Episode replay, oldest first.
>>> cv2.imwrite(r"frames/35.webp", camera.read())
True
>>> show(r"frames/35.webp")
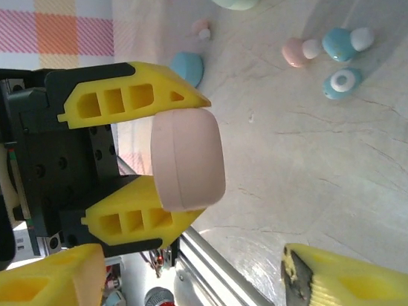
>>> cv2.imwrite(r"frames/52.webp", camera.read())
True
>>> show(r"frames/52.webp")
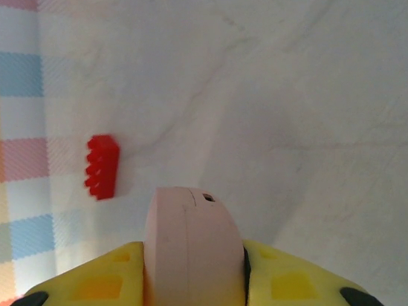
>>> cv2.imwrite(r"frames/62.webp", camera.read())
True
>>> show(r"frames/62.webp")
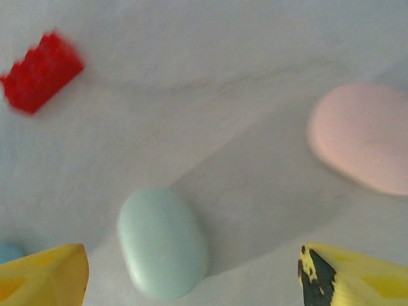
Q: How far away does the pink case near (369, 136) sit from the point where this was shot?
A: 130 mm.
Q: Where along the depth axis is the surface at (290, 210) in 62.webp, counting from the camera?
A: 157 mm.
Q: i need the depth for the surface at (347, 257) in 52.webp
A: 123 mm.
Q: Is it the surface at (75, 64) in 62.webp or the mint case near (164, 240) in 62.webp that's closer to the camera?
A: The mint case near (164, 240) in 62.webp.
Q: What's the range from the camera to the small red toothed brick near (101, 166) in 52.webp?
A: 287 mm.
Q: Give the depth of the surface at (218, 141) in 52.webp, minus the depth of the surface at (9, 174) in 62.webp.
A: -50 mm.
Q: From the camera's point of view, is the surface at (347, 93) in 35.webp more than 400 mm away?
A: No.
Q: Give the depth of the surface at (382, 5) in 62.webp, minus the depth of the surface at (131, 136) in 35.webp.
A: -447 mm.
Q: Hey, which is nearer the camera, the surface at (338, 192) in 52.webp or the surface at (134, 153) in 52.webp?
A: The surface at (338, 192) in 52.webp.
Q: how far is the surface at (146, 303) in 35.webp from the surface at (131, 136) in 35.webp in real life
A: 318 mm.
